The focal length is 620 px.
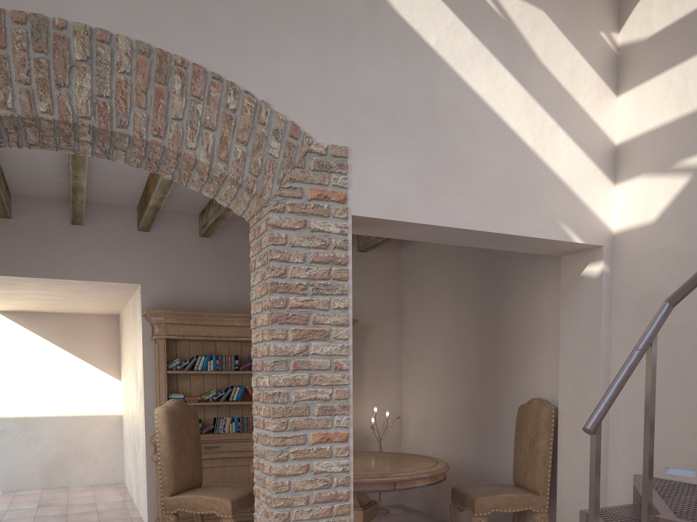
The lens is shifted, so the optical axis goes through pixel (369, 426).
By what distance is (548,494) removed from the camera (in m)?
4.48

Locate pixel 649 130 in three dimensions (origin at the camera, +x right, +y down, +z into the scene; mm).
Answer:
(1710, -1809, 3773)

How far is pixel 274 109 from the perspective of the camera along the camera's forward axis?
303 centimetres

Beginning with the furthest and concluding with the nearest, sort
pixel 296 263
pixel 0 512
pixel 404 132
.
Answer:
pixel 0 512 → pixel 404 132 → pixel 296 263

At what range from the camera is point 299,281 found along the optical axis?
3.13 m

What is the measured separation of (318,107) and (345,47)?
36 centimetres

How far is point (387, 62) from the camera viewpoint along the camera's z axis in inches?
129

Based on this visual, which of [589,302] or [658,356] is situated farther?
[589,302]

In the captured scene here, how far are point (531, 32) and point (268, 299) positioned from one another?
231cm

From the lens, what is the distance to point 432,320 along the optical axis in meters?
6.11

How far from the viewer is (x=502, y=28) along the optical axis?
357cm

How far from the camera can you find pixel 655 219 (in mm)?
3750

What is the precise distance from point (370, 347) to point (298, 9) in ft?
12.2

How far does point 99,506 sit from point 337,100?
5.24 meters

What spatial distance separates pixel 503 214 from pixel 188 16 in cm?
193

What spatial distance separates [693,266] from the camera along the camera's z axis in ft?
11.6

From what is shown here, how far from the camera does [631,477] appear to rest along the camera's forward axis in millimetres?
3978

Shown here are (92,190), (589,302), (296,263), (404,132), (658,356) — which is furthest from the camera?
(92,190)

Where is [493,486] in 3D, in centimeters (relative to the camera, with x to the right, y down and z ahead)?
(95, 46, 472)

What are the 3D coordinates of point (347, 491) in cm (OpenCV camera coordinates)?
(-12, 35, 332)

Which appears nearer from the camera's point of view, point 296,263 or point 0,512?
point 296,263

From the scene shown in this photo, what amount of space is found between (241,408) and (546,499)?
3.00 metres

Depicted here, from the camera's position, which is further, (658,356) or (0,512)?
(0,512)
